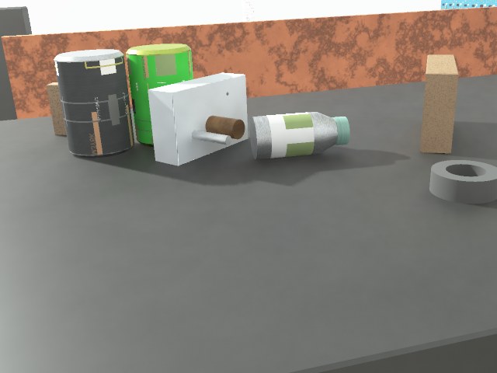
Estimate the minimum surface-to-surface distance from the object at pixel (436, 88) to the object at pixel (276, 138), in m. 0.073m
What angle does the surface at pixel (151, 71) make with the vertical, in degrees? 0°
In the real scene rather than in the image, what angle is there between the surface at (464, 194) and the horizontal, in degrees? 90°
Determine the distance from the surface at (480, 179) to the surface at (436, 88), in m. 0.141m
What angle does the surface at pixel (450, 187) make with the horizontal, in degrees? 90°
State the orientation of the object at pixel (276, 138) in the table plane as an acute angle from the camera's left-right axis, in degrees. 9°
